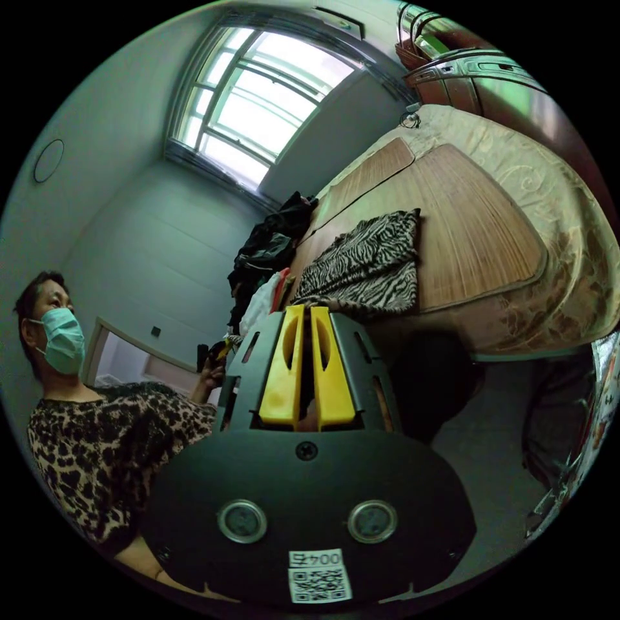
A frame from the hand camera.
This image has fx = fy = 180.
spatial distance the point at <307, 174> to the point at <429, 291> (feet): 8.6
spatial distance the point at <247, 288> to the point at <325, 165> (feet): 6.3
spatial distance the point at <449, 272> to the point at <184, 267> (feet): 9.2
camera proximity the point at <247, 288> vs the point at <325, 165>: point at <247, 288>
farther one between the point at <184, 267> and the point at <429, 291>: point at <184, 267>
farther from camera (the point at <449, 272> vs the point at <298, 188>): point at <298, 188>
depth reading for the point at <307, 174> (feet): 6.8
